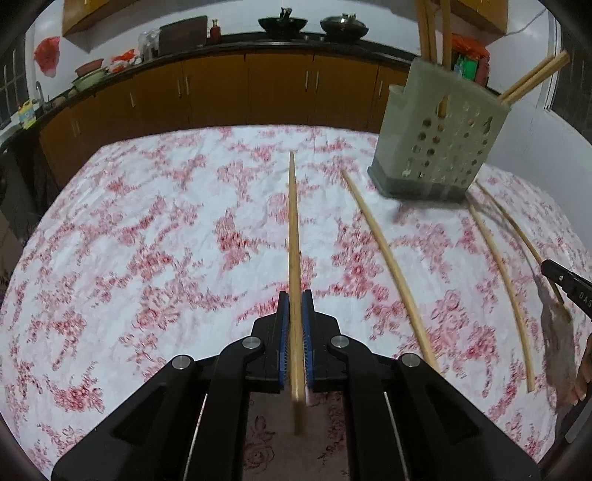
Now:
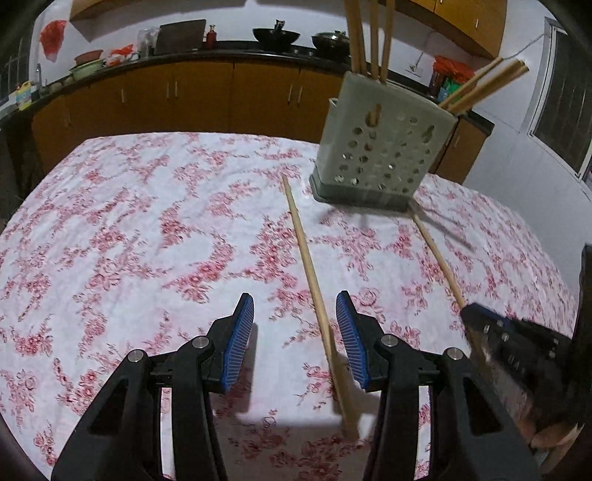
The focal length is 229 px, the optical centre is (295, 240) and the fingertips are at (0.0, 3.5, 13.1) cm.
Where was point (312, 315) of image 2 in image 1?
[408, 327]
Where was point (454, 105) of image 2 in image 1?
[509, 97]
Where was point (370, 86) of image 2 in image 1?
[441, 76]
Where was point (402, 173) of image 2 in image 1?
[463, 164]
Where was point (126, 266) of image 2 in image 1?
[183, 296]
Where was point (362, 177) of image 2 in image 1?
[428, 170]
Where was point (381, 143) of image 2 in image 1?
[447, 135]
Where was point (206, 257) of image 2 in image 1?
[284, 275]
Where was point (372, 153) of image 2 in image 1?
[439, 145]
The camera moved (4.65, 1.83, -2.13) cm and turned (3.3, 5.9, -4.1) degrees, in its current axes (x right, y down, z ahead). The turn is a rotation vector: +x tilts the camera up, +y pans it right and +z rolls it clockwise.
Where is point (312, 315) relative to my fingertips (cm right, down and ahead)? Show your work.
Match in image 1: (408, 327)
Lens distortion: too large to triangulate
Depth by eye ≈ 15.8 cm
Right of the camera ≈ 1.3 cm
Down from the camera ≈ 5.4 cm
Offset = (right, down, depth) - fingertips = (1.3, 5.4, 15.8) - (0.0, 3.5, 13.1) = (1.3, 1.9, 2.7) cm
If I closed now, would that point be between the fingertips? no
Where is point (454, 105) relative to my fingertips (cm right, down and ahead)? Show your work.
Match in image 1: (509, 97)
Lens distortion: too large to triangulate
Depth by eye ≈ 17.0 cm
Right of the camera ≈ 17.2 cm
Down from the camera ≈ -14.6 cm
Offset = (right, down, depth) - fingertips = (17.2, -14.6, 17.0) - (0.0, 3.5, 13.1) = (17.2, -18.1, 3.9) cm
If I closed now, would that point be between the fingertips? no
